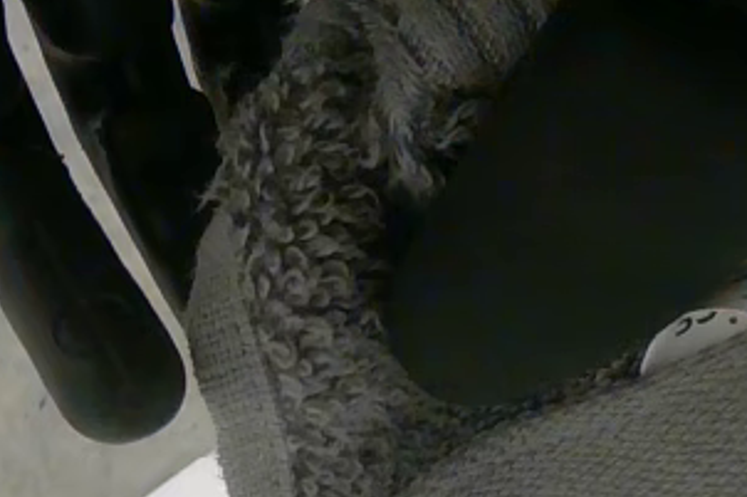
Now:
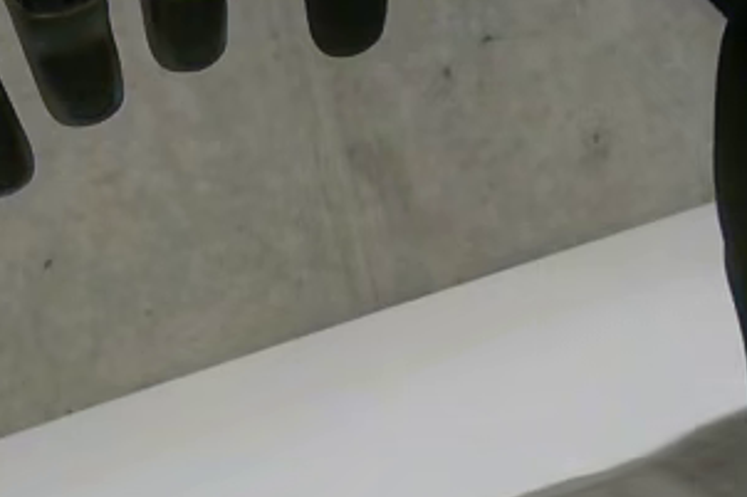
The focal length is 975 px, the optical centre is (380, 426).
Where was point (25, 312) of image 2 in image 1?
[33, 450]
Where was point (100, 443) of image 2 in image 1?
out of view
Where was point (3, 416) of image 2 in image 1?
out of view
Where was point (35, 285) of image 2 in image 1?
[35, 423]
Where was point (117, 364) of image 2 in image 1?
[129, 471]
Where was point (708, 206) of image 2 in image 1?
hidden
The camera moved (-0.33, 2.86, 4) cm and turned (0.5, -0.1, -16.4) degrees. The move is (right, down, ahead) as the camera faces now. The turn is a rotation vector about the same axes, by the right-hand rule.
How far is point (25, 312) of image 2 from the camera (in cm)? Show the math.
In image 1: (33, 450)
Lens distortion: small
Corrected for the turn = (33, 450) rotated by (-0.5, 0.1, 16.4) degrees = (41, 360)
Parallax in y = 360 - 312 = 48 px
Pixels from centre = 360 - 426 = -66 px
Depth = (focal length · move down - pixels from centre · move ahead) / parallax = (975 · 2.86 - (-66) · 4) / 48 = (2788.5 - (-264)) / 48 = 3052.5 / 48 = 63.6 cm
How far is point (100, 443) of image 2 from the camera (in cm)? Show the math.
In image 1: out of view, so can't triangulate
Estimated depth ≈ 62.2 cm
